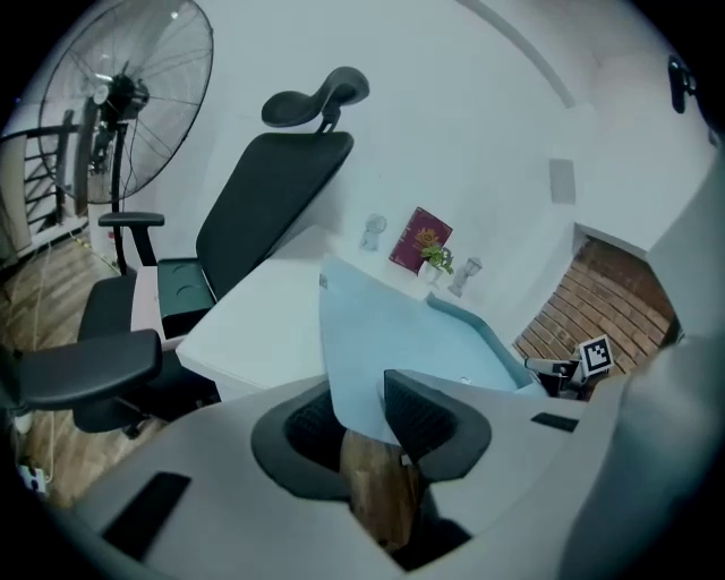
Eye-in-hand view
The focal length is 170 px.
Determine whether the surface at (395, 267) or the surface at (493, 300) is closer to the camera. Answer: the surface at (395, 267)
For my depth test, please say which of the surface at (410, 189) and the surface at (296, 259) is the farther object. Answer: the surface at (410, 189)
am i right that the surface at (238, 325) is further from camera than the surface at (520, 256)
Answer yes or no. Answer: no
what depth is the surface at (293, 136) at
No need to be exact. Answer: 286 millimeters
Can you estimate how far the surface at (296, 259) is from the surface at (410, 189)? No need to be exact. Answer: 493 millimeters
